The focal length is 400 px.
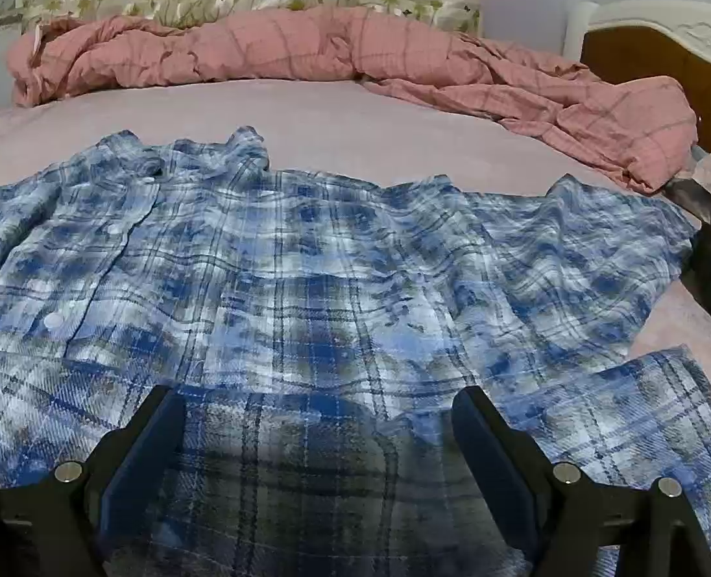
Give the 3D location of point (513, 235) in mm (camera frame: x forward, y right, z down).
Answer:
(293, 124, -40)

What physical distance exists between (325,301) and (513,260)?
131 mm

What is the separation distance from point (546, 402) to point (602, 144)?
0.636 meters

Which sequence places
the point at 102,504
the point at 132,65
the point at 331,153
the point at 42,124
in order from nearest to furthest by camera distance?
the point at 102,504 < the point at 331,153 < the point at 42,124 < the point at 132,65

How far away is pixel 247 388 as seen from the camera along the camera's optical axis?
0.491ft

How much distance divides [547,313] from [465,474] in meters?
0.125

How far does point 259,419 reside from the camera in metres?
0.115

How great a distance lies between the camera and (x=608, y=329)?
0.198 metres

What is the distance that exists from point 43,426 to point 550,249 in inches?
11.56

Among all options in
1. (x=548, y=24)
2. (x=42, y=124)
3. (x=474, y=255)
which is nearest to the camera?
(x=474, y=255)

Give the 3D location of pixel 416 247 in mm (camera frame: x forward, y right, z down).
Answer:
(256, 39, -26)

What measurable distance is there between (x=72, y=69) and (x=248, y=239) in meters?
0.860

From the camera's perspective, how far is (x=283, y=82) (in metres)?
0.800

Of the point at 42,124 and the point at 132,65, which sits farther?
the point at 132,65

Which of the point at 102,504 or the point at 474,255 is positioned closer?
the point at 102,504

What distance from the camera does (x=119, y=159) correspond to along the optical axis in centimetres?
32.8

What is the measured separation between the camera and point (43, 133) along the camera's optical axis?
44.8cm

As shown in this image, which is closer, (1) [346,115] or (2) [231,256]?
(2) [231,256]

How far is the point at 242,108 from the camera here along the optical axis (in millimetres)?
567

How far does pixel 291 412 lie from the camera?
0.119m

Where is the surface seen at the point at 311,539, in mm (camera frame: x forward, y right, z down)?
(91, -10, 67)

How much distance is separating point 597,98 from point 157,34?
1.042 meters

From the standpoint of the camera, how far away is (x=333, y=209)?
301 mm
